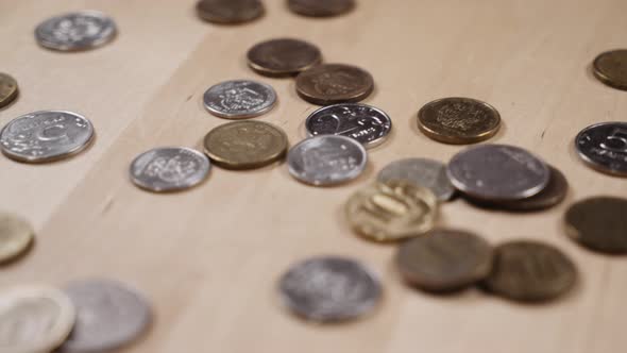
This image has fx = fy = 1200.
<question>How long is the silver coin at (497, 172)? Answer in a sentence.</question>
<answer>I'd guess 0.025 metres.</answer>
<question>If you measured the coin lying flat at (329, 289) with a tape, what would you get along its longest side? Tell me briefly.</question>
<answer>Estimated 0.023 metres.</answer>
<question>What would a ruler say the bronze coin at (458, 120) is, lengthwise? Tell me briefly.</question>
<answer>Roughly 0.022 metres.</answer>
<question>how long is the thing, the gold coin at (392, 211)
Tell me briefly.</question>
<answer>Probably 0.022 metres.</answer>
